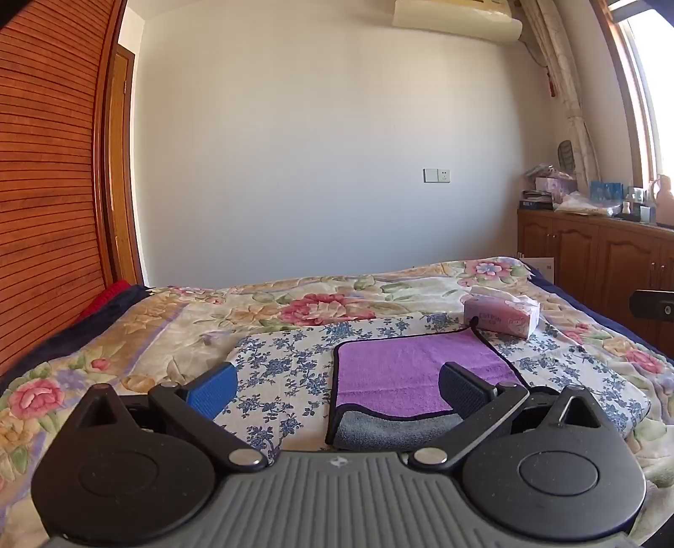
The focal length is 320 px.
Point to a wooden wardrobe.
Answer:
[46, 190]

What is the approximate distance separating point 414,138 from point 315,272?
40.34 inches

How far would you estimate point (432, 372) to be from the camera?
47.1 cm

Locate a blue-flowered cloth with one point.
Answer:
(287, 363)

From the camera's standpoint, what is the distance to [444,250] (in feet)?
6.215

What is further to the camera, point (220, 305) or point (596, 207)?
point (596, 207)

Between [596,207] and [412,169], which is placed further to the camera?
[412,169]

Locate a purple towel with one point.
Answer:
(405,367)

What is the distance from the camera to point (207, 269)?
73.34 inches

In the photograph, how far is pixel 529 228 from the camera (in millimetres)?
1720

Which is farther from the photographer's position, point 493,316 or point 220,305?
point 220,305

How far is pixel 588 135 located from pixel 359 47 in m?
1.516

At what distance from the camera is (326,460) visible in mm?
60

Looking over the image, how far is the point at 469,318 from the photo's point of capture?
642 mm

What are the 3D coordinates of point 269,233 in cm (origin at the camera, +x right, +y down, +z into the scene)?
(-42.2, -35.2, 182.2)

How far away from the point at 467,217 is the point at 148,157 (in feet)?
6.938

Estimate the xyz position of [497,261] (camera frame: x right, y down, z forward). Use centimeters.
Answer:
(62.0, -12.0, 112.5)

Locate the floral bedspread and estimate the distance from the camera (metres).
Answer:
[295, 304], 0.950 metres

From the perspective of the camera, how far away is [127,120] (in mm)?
1473

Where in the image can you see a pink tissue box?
(501, 314)

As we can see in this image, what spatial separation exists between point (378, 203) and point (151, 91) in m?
1.726

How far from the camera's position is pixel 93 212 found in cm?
75.1
